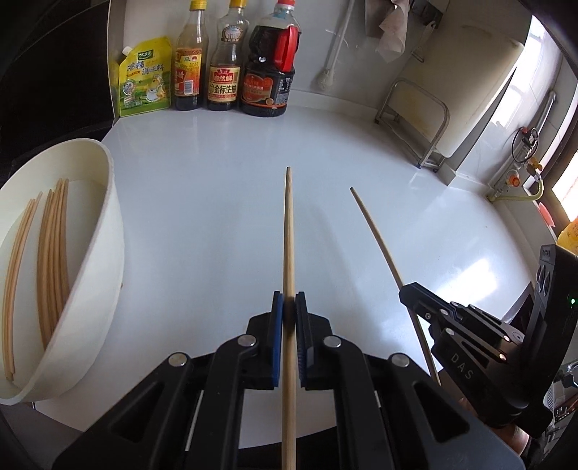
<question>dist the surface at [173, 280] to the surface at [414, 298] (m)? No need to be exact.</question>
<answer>about 0.21 meters</answer>
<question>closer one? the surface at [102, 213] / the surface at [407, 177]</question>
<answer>the surface at [102, 213]</answer>
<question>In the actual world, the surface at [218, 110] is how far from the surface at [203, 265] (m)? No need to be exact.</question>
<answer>about 0.35 meters</answer>
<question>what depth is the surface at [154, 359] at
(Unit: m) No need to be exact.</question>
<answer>about 0.14 meters</answer>
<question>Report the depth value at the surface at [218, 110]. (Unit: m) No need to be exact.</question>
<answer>about 0.38 meters</answer>
